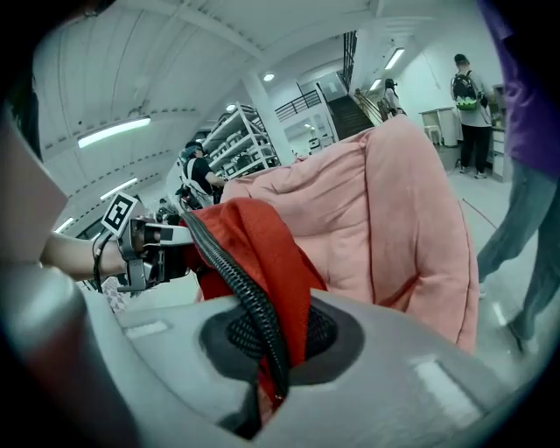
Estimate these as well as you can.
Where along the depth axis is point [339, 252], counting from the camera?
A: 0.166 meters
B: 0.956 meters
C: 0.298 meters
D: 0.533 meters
C
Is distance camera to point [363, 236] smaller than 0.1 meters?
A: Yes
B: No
B
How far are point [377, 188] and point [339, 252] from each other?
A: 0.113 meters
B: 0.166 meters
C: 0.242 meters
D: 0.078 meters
B
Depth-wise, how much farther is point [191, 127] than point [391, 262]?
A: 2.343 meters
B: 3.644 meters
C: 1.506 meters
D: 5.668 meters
A
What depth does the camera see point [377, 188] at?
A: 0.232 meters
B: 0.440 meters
A
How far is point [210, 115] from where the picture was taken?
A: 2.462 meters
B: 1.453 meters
A
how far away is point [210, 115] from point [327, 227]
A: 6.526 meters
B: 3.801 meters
B
